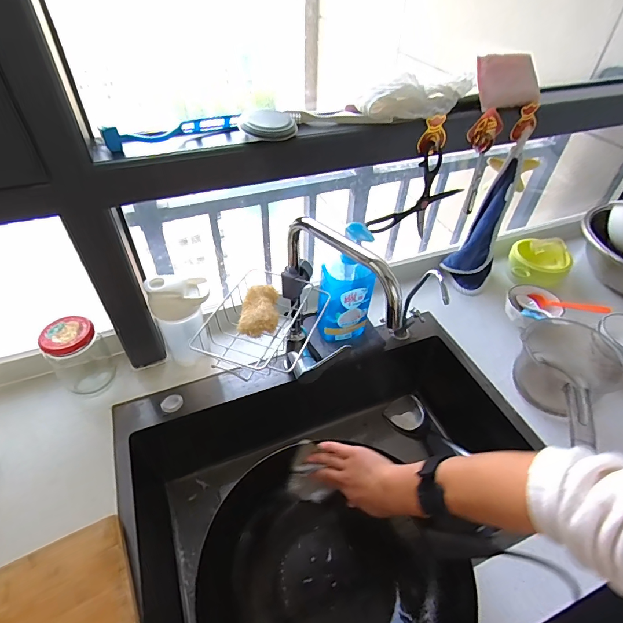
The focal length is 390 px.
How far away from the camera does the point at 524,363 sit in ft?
2.218

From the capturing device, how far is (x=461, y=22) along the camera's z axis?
1.449 m

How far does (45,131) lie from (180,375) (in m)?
0.437

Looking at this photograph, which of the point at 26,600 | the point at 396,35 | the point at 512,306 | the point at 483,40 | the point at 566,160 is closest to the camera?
the point at 26,600

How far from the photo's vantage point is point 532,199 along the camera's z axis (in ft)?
3.690

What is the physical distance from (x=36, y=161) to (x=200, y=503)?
0.633m

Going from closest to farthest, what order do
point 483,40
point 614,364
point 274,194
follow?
point 614,364
point 274,194
point 483,40

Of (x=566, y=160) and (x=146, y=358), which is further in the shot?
(x=566, y=160)

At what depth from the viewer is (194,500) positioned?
0.757m

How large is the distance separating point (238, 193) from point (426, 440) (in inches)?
27.17

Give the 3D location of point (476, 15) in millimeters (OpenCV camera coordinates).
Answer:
(590, -1058, 1390)

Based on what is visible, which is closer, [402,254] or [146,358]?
[146,358]

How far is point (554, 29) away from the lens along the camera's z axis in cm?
113.8

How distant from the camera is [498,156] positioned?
0.738 meters

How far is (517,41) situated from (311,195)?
3.184 feet

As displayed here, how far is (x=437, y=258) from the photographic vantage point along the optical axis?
946 mm

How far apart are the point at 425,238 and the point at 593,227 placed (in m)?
0.395

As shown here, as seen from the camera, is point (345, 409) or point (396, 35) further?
point (396, 35)

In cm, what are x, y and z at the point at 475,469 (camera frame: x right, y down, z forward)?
(15.8, 15.2, 37.4)

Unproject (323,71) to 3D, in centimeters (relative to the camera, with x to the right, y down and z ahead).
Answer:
(7.1, -143.0, 231.5)

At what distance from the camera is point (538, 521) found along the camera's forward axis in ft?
0.994

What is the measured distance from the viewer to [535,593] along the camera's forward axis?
0.484 m

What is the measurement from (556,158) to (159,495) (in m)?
1.300
